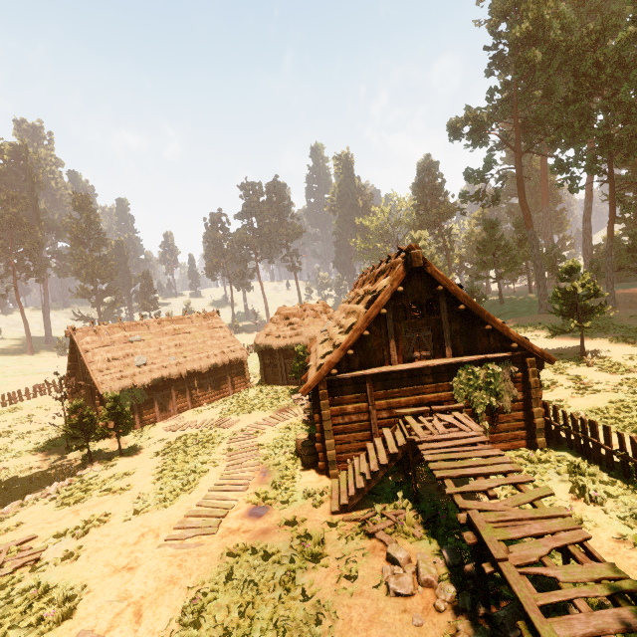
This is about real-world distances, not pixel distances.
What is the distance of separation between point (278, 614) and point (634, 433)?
41.9 ft

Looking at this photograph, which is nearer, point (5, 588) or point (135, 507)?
point (5, 588)

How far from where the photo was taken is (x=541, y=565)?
648cm

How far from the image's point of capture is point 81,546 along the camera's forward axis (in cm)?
980

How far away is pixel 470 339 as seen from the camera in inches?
477

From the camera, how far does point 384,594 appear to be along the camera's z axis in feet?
21.2

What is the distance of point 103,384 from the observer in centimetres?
2170

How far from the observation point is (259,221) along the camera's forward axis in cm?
7925

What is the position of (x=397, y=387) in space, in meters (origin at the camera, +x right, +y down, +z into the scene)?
(2.94, 2.57, 11.84)

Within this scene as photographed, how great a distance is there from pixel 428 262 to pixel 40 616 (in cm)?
1394

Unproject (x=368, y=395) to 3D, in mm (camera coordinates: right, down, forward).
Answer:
(1853, 2844, 11742)

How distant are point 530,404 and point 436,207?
1956 inches

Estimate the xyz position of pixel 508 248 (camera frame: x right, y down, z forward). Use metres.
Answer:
(24.72, -9.15, 41.53)

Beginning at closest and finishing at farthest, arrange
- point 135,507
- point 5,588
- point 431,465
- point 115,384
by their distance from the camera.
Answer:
point 431,465 < point 5,588 < point 135,507 < point 115,384

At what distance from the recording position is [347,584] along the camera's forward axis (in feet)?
22.8

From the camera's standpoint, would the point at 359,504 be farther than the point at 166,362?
No

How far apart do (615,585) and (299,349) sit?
1901 centimetres

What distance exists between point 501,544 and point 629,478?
7.02 metres

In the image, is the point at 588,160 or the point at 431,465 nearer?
the point at 431,465

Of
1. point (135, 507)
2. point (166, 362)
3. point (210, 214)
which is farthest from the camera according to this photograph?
point (210, 214)

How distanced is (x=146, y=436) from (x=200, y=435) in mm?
4641

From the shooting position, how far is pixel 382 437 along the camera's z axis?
36.1ft

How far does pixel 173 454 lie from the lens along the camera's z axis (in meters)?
16.2
